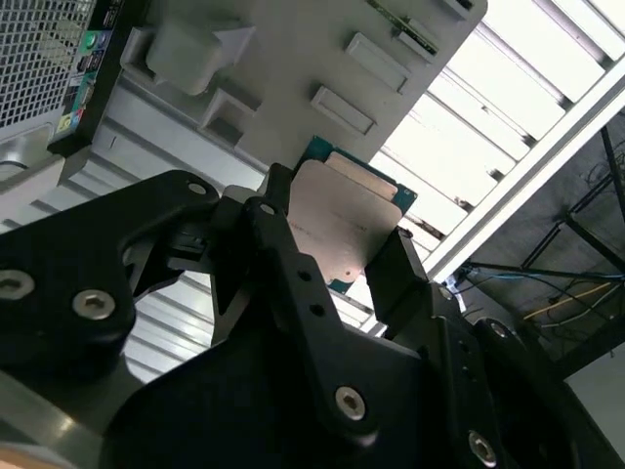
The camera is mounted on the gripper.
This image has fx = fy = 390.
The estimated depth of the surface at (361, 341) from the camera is 8.4 cm.
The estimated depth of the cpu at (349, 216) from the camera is 14.1 cm.
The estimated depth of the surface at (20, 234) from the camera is 6.6 cm.
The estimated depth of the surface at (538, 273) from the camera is 122.2 cm.
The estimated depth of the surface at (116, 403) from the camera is 5.8 cm.
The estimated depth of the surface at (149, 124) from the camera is 34.4 cm.
